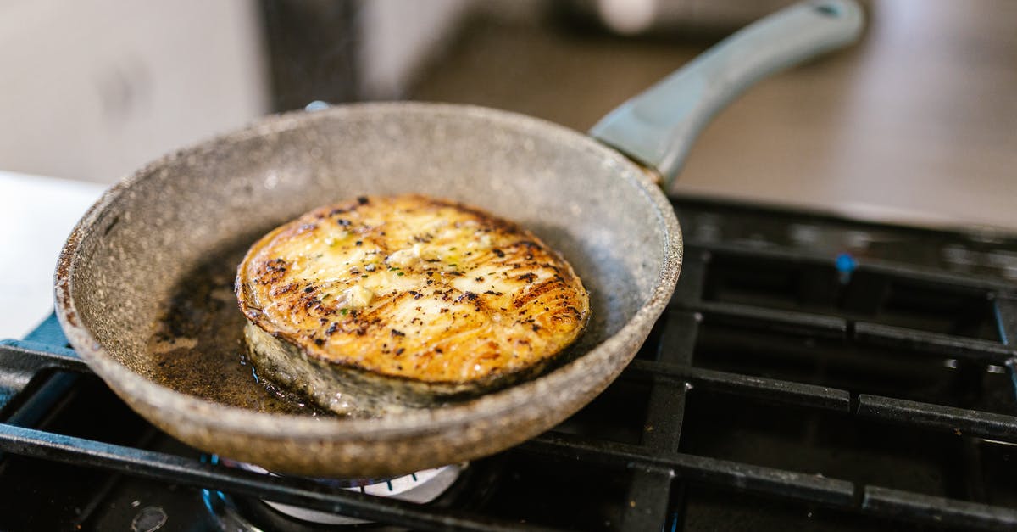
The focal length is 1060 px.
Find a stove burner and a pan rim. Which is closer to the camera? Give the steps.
Stove burner: at (370, 486), depth ≈ 39.4 cm
Pan rim: at (390, 423), depth ≈ 31.2 cm
Depths: 31.2 < 39.4
Answer: pan rim
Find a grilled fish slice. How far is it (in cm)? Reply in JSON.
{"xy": [403, 305], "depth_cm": 39.7}
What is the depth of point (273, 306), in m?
0.404
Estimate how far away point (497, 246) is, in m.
0.442
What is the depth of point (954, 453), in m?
0.429
